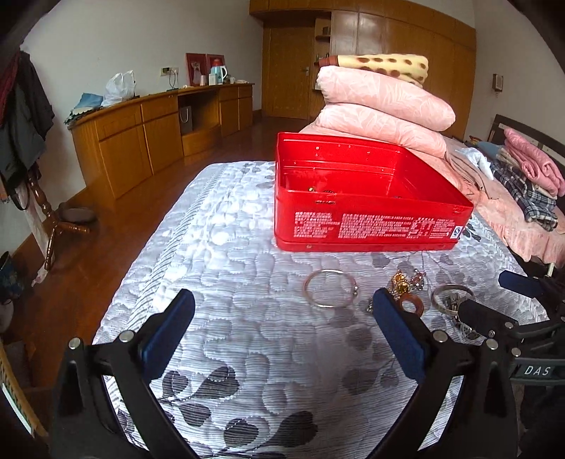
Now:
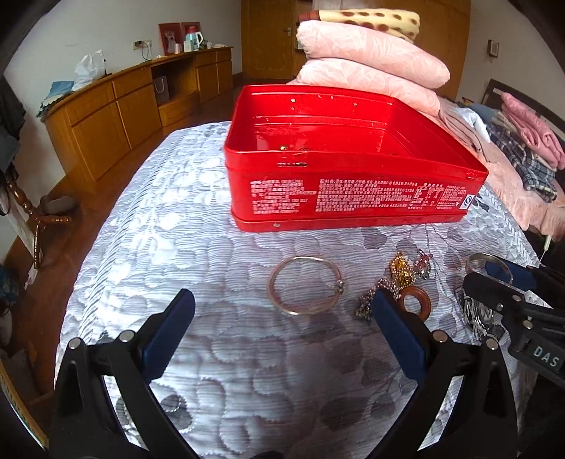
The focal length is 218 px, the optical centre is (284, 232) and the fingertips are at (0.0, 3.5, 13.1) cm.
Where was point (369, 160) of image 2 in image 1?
[380, 202]
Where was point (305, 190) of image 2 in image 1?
[332, 221]
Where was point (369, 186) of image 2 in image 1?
[377, 220]
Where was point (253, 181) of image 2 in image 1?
[297, 212]
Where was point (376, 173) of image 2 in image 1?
[383, 211]
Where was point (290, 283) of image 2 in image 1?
[318, 287]
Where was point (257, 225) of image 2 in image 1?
[295, 245]
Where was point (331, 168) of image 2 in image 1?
[353, 207]
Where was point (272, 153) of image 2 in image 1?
[312, 193]
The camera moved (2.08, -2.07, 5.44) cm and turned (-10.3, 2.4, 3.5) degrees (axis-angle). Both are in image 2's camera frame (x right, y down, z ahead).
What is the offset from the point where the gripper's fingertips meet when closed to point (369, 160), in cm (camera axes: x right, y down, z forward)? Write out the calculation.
In image 1: (380, 202)
Lens distortion: small
Without the rotation = (380, 202) rotated by (10.3, -2.4, -3.5) degrees = (370, 156)
Shift in y = 156 - 160 = -4 px, too small to triangulate
Estimated depth ≈ 12.5 cm
Right of the camera ≈ 5.4 cm
Down from the camera ≈ -4.5 cm
Offset = (right, down, depth) - fingertips = (5.4, -4.5, 12.5) - (0.0, 3.5, 13.1) = (5.4, -8.0, -0.6) cm
Between the fingers? no
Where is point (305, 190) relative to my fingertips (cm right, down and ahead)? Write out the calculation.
In image 1: (332, 221)
Lens distortion: small
Without the rotation = (332, 221) rotated by (10.3, -2.4, -3.5) degrees = (322, 178)
Shift in x = 322 - 305 = 17 px
Pixels from centre = 322 - 284 = 38 px
Depth = (focal length * move right - pixels from centre * move ahead) / shift = (218 * 2.08 - 38 * 5.44) / 17 = (453.44 - 206.72) / 17 = 246.72 / 17 = 14.5 cm
Right of the camera = (x - centre x) * depth / focal length = (305 - 284) * 14.5 / 218 = 1.4 cm
Down from the camera = (y - centre y) * depth / focal length = (190 - 232) * 14.5 / 218 = -2.8 cm
Offset = (right, down, depth) - fingertips = (1.4, -2.8, 14.5) - (0.0, 3.5, 13.1) = (1.4, -6.3, 1.4) cm
Between the fingers? no
